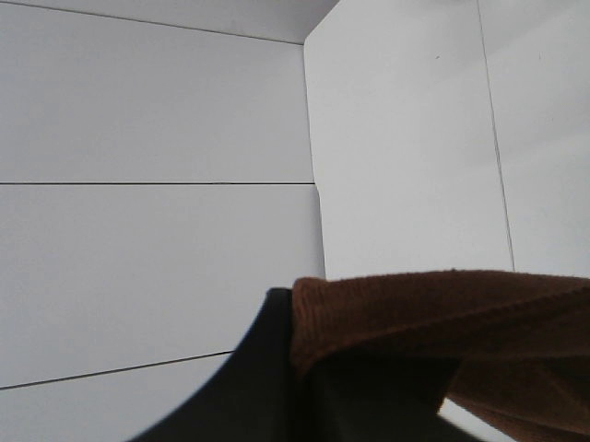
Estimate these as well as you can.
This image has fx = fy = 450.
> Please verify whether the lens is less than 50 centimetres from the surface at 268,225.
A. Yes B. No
B
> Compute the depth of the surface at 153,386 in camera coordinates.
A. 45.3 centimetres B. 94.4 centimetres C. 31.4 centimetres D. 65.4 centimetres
B
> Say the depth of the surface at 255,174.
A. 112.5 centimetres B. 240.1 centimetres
A
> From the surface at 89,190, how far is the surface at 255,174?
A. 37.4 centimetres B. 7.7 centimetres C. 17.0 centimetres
A
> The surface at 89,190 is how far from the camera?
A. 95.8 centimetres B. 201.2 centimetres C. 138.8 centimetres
A
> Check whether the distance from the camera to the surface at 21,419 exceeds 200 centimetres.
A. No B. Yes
A
